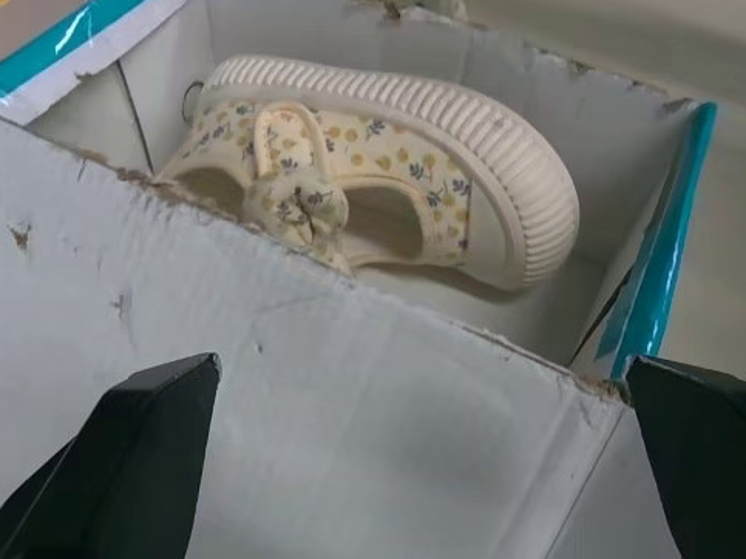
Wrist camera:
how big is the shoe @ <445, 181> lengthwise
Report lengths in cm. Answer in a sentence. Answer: I'd guess 15.6 centimeters.
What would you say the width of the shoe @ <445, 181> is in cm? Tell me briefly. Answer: Maybe 7.3 centimeters.
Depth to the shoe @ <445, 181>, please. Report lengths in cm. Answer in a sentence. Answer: That's 21.4 centimeters.
